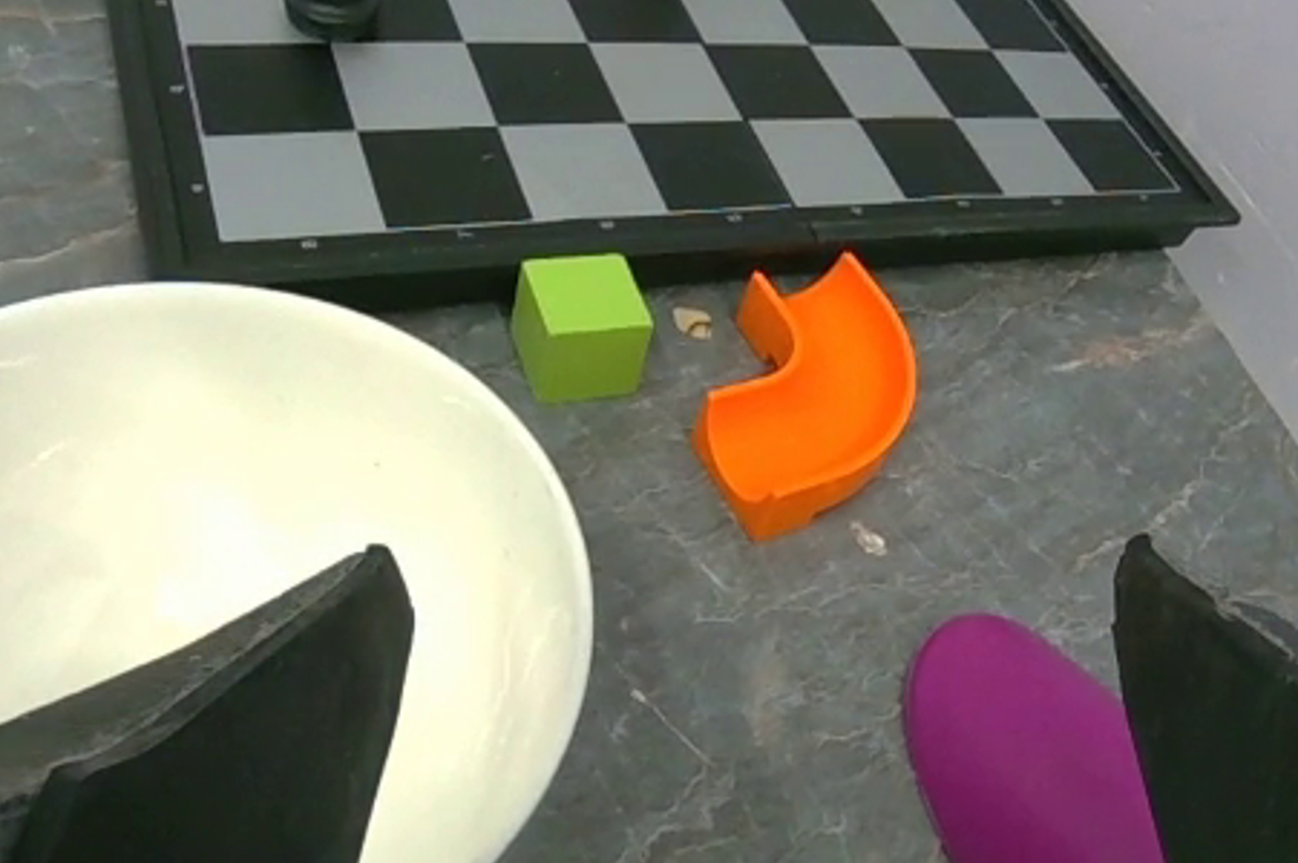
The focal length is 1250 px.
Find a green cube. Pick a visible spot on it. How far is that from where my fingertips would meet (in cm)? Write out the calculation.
Where the fingertips would meet: pixel (757, 576), depth ≈ 15.0 cm
Green cube: pixel (585, 326), depth ≈ 27.9 cm
Ahead = object depth - fingertip depth = 27.9 - 15.0 = 12.9 cm
Right of the fingertips ≈ -4.0 cm
Down from the fingertips ≈ -4.1 cm
Total distance = sqrt(ahead^2 + right^2 + down^2) = sqrt(12.9^2 + (-4.0)^2 + (-4.1)^2) = 14.1 cm
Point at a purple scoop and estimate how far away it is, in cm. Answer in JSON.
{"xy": [1069, 847], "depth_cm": 23.0}
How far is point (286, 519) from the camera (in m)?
0.213
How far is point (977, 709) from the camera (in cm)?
25.7
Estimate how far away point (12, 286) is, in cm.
27.3
